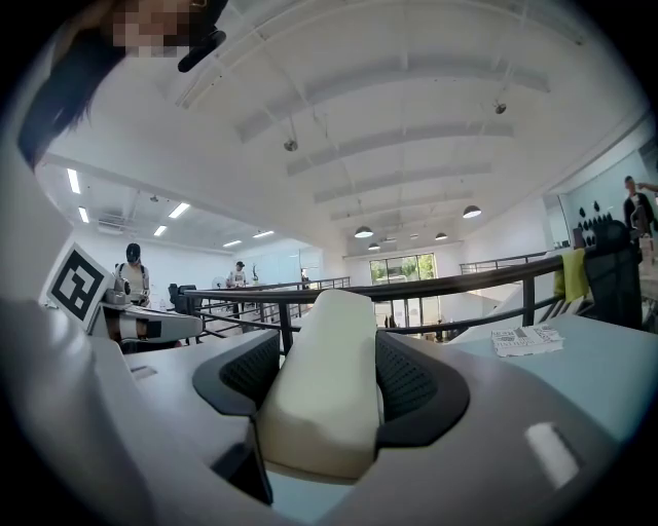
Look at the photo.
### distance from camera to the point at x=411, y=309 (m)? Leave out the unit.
5.783

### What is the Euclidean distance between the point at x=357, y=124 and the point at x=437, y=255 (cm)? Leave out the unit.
540.8

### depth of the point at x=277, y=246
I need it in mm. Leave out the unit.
5086

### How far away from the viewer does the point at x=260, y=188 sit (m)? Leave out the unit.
2.664

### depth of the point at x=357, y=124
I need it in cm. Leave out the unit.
227.2

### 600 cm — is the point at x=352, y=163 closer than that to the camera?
yes

